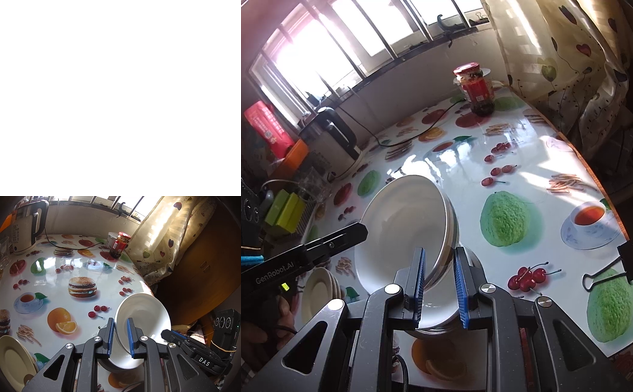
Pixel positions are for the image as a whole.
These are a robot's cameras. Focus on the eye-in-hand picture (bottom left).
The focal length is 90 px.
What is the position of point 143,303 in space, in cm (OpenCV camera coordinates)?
(4.3, 1.1, 16.7)

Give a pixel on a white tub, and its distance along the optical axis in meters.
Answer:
(111, 239), 0.435 meters

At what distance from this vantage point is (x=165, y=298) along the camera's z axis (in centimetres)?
100.8

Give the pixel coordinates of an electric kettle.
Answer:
[25, 227]

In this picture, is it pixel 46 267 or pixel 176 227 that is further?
pixel 176 227

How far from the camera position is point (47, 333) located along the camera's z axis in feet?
0.516

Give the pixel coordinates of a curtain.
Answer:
(162, 241)

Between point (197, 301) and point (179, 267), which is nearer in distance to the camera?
point (197, 301)

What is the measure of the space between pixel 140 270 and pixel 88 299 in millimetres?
484

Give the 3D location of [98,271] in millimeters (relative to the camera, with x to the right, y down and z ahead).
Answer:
(-84, -97, 342)

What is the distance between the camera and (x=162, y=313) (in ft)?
0.554

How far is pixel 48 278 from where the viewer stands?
22.5 cm

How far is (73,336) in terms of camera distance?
0.619 ft

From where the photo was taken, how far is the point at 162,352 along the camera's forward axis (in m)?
0.063

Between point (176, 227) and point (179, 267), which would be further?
point (179, 267)

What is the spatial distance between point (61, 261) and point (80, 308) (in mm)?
208

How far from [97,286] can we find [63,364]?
27.4 cm

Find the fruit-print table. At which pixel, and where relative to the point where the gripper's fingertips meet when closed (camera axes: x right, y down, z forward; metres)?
[60, 274], offset (-0.197, -0.110, 0.126)

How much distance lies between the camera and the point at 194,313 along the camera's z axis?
74.2 cm

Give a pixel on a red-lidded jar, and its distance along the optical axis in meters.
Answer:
[120, 244], 0.395 meters

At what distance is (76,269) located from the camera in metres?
0.300

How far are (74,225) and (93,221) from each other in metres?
0.122
